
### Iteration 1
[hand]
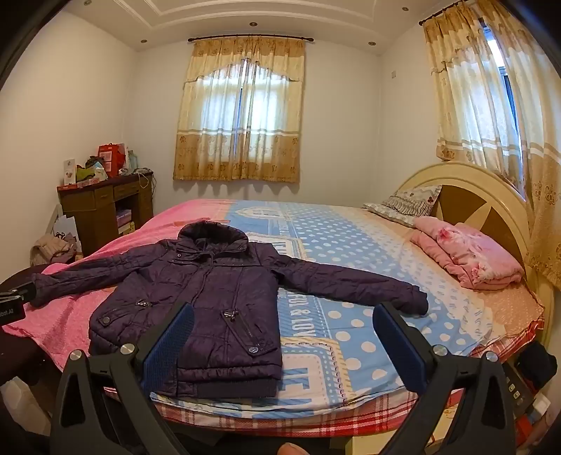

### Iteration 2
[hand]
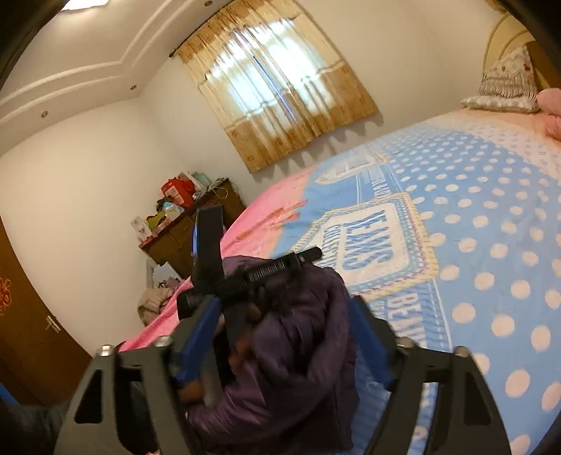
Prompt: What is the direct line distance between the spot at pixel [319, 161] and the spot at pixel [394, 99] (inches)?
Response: 38.9

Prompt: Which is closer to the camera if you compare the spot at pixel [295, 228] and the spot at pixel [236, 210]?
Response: spot at pixel [295, 228]

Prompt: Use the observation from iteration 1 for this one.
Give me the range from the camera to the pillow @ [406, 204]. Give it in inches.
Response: 56.3

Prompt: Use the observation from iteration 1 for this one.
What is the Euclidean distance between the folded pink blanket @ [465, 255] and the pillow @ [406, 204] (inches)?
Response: 37.6

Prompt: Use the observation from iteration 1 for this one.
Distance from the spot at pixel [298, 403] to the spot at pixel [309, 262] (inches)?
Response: 17.5

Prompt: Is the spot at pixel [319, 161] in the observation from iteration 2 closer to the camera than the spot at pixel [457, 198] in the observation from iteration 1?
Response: no

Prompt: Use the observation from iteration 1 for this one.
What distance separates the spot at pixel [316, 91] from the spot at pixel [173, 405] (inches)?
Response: 107.5

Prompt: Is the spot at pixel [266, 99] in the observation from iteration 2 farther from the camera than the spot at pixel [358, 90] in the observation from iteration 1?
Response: no

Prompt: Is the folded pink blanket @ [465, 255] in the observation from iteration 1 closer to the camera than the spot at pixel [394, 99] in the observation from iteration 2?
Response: yes

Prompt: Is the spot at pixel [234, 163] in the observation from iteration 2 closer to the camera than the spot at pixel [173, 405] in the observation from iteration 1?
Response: no

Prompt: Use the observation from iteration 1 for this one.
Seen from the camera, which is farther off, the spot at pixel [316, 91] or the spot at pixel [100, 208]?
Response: spot at pixel [316, 91]

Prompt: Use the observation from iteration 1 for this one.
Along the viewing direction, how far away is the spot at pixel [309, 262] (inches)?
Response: 25.6

